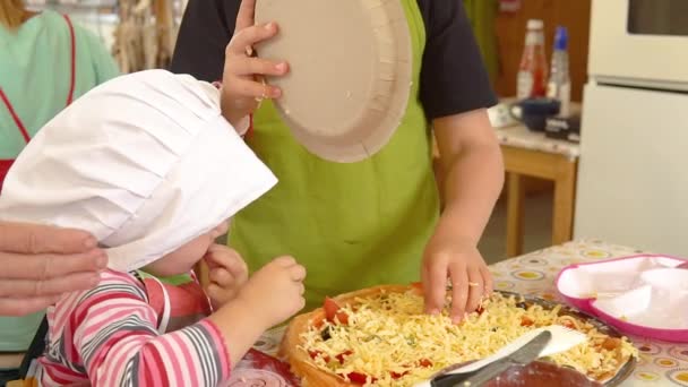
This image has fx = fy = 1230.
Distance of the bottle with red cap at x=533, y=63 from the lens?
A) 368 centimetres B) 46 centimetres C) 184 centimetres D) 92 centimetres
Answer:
A
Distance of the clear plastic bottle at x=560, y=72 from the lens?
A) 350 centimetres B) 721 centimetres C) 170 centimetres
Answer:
A
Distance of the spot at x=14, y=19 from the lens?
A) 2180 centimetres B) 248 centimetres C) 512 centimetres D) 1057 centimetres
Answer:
B
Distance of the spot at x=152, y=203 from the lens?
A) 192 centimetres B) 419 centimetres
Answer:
A
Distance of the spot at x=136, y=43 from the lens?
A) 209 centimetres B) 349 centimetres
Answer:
B
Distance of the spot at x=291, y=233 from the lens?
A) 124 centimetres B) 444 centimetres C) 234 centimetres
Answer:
C
